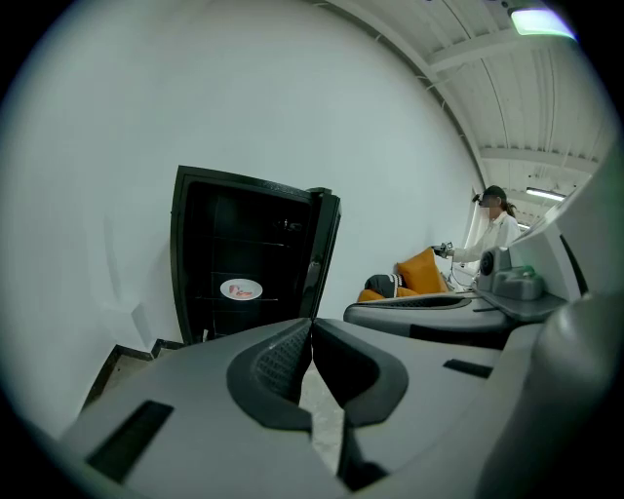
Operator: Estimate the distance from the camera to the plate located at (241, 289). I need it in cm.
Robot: approximately 52.7 centimeters
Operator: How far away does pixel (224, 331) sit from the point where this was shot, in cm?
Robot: approximately 72.0 centimeters
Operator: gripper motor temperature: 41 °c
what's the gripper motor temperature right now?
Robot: the gripper motor is at 41 °c.
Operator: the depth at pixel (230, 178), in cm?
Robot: approximately 30.6 centimeters
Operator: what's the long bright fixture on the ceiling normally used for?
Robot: lighting up the room
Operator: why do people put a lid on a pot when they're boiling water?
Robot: it keeps the heat in so the water boils faster.
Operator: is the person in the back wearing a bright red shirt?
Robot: no, the shirt is white
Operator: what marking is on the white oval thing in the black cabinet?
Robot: a reddish design
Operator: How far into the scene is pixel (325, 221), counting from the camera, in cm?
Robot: approximately 38.6 centimeters
